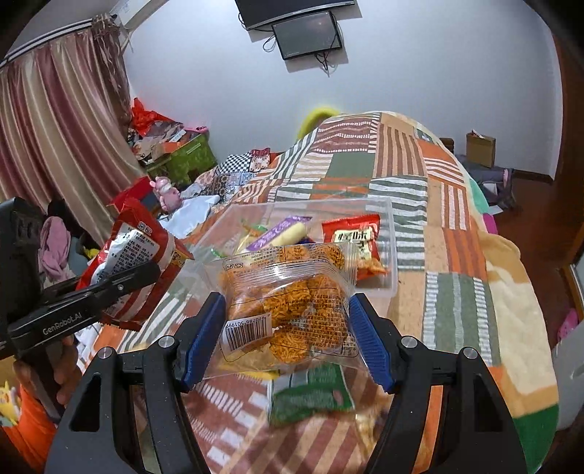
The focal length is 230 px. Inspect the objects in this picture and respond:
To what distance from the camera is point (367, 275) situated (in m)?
0.26

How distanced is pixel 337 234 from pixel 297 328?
220 mm

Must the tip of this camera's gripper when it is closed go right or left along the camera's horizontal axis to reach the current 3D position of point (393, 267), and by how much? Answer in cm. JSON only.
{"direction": "right", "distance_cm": 9.8}

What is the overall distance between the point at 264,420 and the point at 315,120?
1.65 m

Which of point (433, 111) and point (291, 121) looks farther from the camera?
point (291, 121)

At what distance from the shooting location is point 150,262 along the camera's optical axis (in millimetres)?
153

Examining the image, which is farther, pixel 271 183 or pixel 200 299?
pixel 271 183

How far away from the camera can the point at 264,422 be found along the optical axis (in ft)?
0.51

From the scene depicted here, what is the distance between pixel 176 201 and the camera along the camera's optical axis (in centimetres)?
109.0

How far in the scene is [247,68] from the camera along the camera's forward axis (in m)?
1.26

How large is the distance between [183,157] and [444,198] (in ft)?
5.47

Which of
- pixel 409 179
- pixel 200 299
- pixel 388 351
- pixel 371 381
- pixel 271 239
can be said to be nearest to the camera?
pixel 388 351

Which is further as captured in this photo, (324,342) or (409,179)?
(409,179)

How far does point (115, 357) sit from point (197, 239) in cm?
42.4

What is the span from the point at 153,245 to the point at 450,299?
0.30 metres

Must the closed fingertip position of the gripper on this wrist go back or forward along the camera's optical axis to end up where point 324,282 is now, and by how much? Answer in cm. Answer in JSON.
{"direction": "back", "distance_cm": 2.6}

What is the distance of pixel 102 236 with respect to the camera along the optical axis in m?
1.32

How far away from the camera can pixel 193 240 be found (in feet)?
1.51

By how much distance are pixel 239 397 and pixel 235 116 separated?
1839 mm

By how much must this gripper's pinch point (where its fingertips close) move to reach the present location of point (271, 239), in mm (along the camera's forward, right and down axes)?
(140, -17, -40)

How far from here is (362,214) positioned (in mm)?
305

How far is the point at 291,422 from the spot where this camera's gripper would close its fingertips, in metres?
0.12

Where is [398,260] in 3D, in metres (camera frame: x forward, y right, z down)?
(0.281, 0.154, 0.024)

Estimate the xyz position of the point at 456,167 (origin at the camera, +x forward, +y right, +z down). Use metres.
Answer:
(0.405, 0.410, -0.179)

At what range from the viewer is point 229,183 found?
42.81 inches

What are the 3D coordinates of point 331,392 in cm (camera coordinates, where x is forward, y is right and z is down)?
(15.5, 3.8, 12.6)

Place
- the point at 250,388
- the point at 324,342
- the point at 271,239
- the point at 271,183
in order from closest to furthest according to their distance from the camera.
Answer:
the point at 324,342 < the point at 250,388 < the point at 271,239 < the point at 271,183
